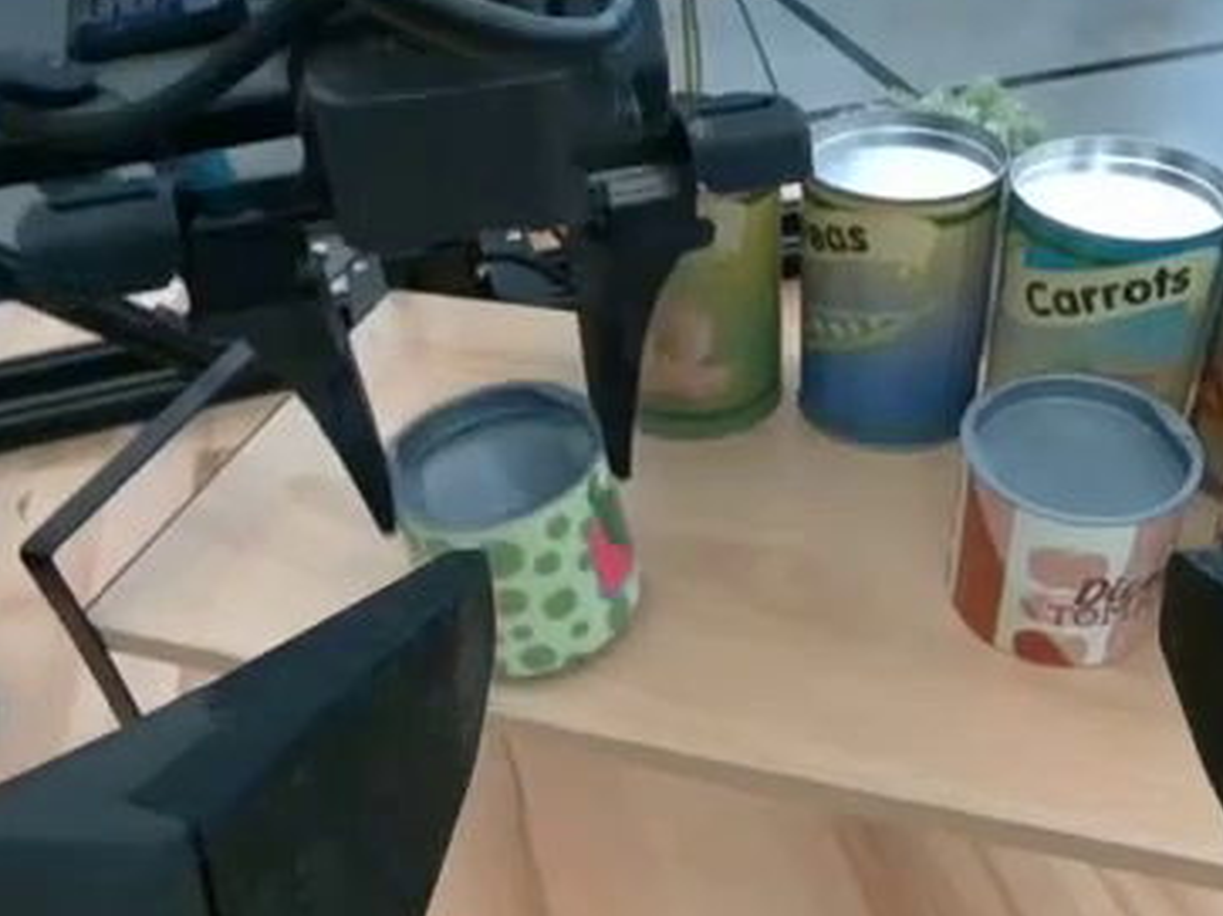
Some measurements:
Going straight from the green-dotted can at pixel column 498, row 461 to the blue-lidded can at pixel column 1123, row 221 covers 19.1 cm.
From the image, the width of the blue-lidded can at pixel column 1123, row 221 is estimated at 6.2 cm.
